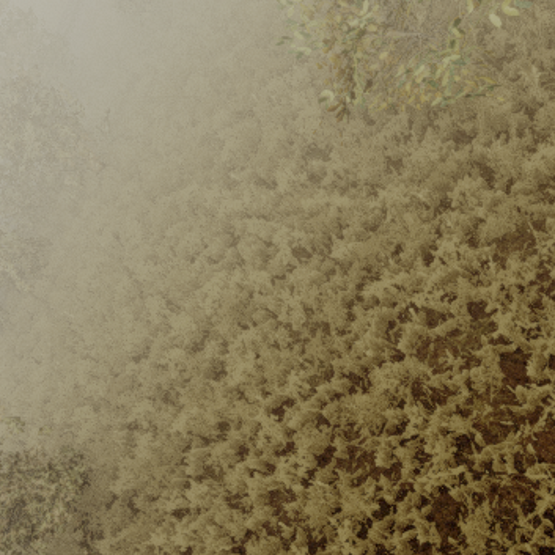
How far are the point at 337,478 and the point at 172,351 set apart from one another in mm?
3848

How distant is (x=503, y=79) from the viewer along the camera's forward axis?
323 inches

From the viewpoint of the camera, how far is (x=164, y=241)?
11.9m

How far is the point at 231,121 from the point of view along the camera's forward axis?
12.6 m

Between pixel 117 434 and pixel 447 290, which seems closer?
pixel 447 290

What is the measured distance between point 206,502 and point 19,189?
43.1ft

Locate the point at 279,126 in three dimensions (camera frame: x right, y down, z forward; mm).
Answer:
(8, -2983, 10443)

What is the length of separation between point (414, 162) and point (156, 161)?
8.02 meters

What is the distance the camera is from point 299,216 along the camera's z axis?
9106mm

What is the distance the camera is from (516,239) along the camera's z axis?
6.71 metres

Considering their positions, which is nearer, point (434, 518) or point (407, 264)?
point (434, 518)

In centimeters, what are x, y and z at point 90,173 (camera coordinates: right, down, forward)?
(-590, -319, 1596)

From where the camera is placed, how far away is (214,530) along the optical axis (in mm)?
6923

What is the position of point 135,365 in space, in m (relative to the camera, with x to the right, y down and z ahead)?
(-2.95, 1.85, 10.21)

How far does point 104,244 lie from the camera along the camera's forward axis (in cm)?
1325

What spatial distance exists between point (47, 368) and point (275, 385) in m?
7.67

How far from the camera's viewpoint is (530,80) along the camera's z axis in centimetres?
722

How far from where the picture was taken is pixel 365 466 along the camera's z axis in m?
6.36

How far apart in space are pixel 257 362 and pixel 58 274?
30.4ft

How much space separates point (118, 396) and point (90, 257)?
543 cm

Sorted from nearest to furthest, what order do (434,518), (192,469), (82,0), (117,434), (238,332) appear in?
(434,518) < (192,469) < (238,332) < (117,434) < (82,0)

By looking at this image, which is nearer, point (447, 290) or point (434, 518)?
point (434, 518)

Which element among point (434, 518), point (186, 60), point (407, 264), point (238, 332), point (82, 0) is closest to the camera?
point (434, 518)
